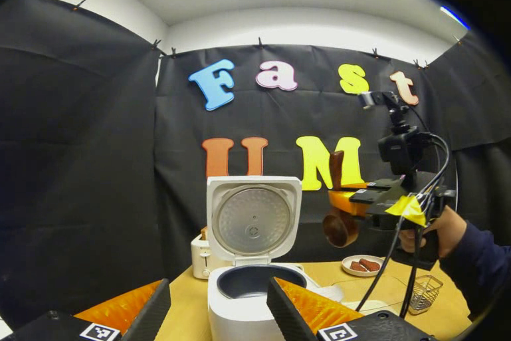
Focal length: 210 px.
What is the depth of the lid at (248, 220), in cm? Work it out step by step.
Real size ≈ 21.6 cm
Edges: (207, 220), (298, 220)
Size in the image = 298 − 207 = 91 px
Depth = focal length × real size ÷ size in the image = 210 × 21.6 ÷ 91 = 49.8 cm
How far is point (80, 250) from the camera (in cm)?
63.6
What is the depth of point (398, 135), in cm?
20.3
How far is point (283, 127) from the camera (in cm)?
98.0
